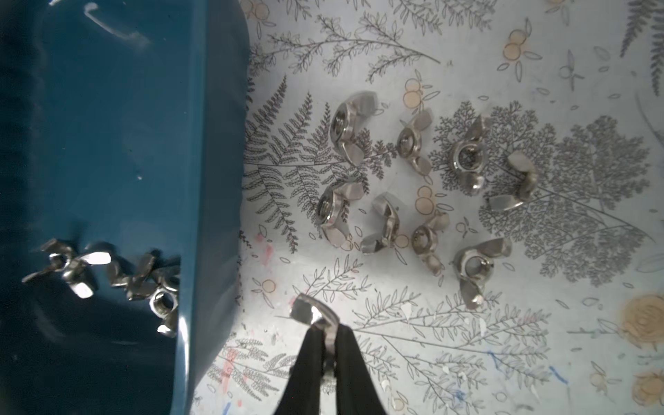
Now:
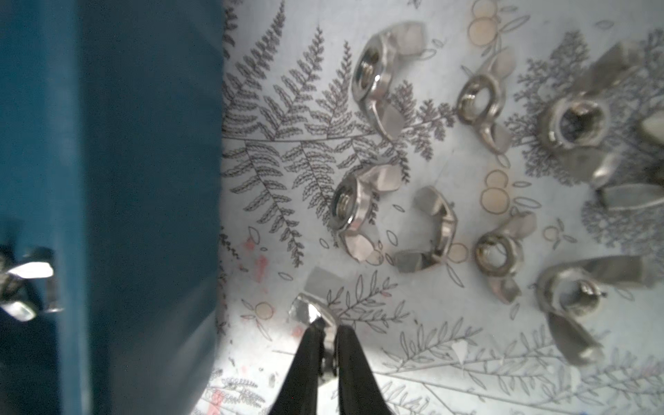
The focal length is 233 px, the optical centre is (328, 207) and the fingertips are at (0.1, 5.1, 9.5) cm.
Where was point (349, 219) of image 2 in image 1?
[327, 217]
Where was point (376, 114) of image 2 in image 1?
[345, 150]
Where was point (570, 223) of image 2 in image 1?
[472, 220]
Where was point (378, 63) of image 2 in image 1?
[345, 120]
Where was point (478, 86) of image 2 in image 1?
[406, 135]
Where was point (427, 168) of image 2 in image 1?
[380, 184]
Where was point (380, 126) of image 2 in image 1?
[348, 157]
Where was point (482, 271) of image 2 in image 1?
[416, 252]
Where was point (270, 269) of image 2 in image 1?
[274, 255]
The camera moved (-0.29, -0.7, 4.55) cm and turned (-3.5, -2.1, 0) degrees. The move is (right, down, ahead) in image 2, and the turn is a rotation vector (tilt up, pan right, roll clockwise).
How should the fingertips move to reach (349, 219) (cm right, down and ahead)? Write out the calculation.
Same point in image 1: (327, 217)
Lens distortion: small, but non-square pixels can throw off triangulation
Depth ≈ 8.3 cm
Right of the camera = (x - centre x) · depth / focal length = (349 - 328) · 8.3 / 233 = 0.7 cm
Down from the camera = (y - centre y) · depth / focal length = (219 - 207) · 8.3 / 233 = 0.4 cm
Offset = (right, down, depth) - fingertips = (0.7, 0.4, 8.3) - (0.1, 5.1, 9.5) = (0.6, -4.7, -1.2) cm
If I closed now, would that point be between the fingertips? no
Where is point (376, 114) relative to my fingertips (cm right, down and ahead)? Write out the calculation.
Same point in image 1: (345, 150)
Lens distortion: small
With the camera's turn undone = (345, 150) rotated by (3.5, 2.1, 0) degrees = (354, 134)
Disparity in x = 354 - 376 = -22 px
Pixels from centre = 354 - 328 = 26 px
Depth = (focal length · move right - pixels from centre · move ahead) / disparity = (233 · (-0.29) - 26 · 4.55) / (-22) = (-67.57 - 118.3) / (-22) = -185.87 / (-22) = 8.4 cm
Right of the camera ≈ 1.7 cm
Down from the camera ≈ -3.1 cm
Offset = (right, down, depth) - fingertips = (1.7, -3.1, 8.4) - (0.1, 5.1, 9.5) = (1.6, -8.2, -1.1) cm
If I closed now, would that point be between the fingertips? no
